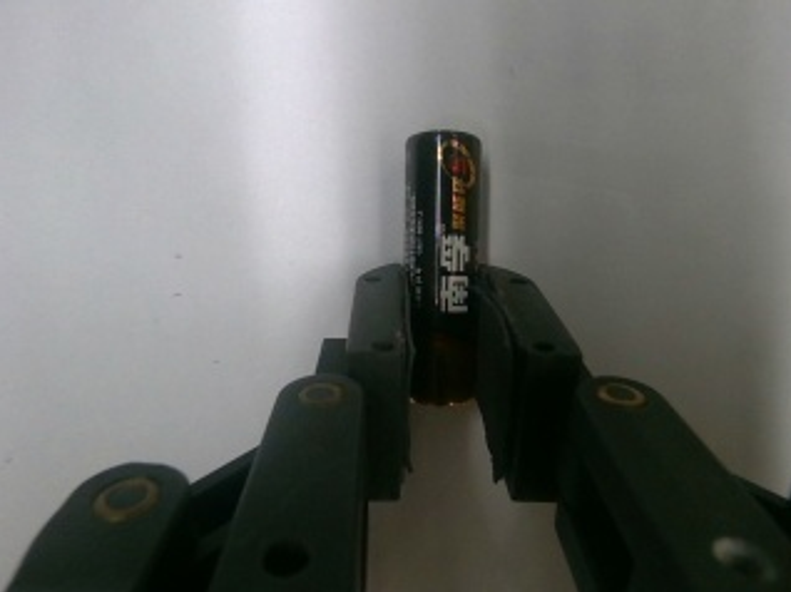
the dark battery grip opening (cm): 1.1
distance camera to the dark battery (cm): 8.3
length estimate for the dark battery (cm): 4.3
